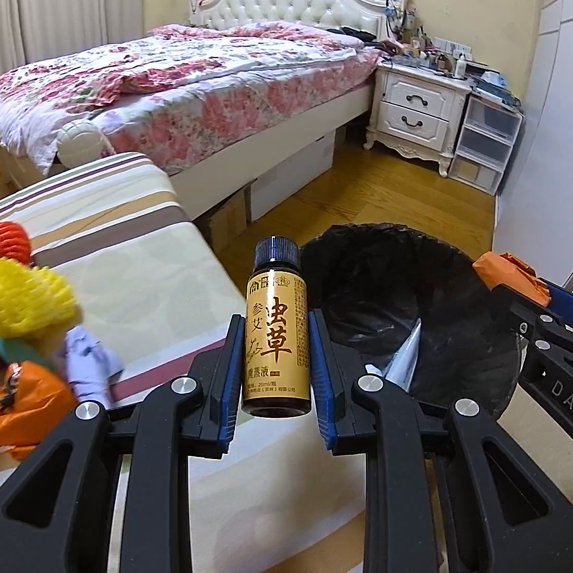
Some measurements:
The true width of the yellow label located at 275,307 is 21 millimetres.
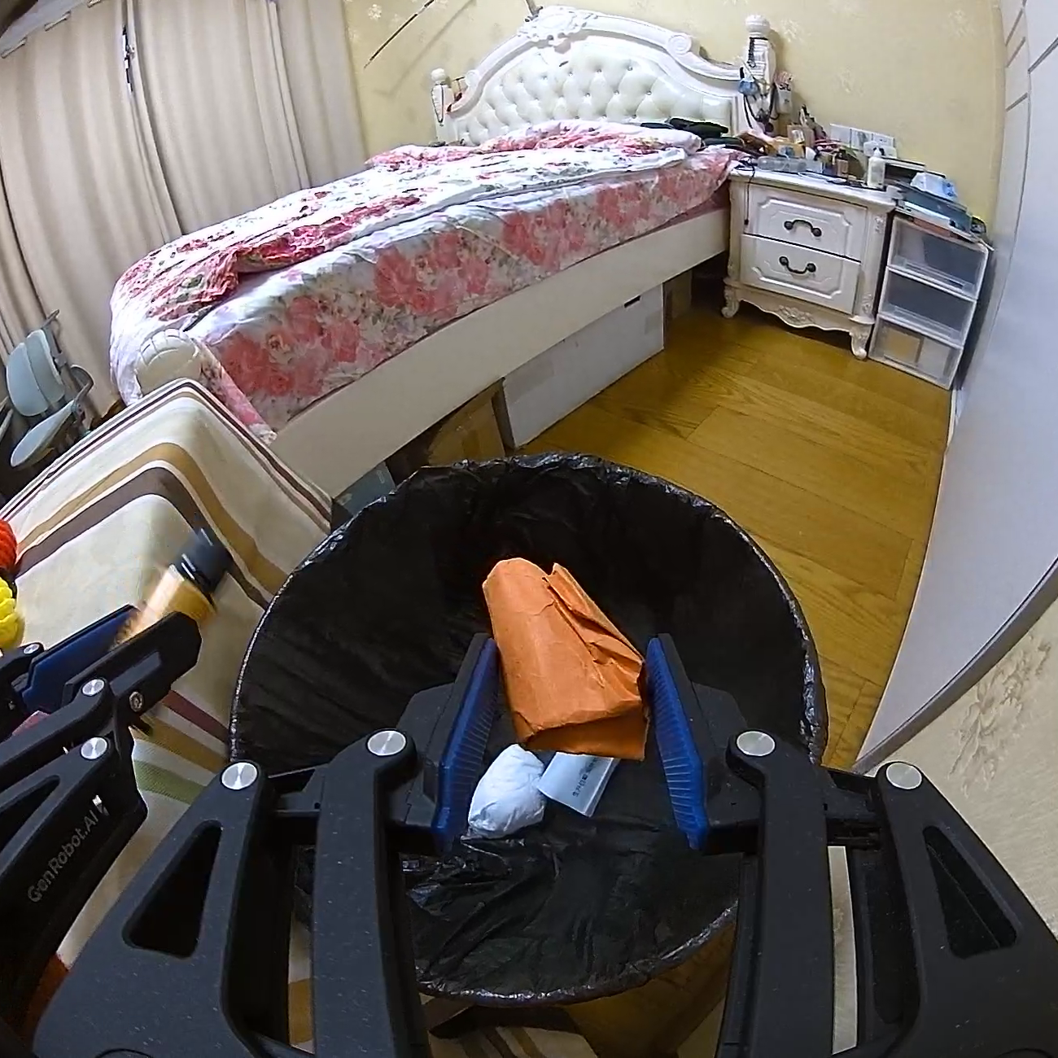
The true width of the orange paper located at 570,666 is 29 millimetres.
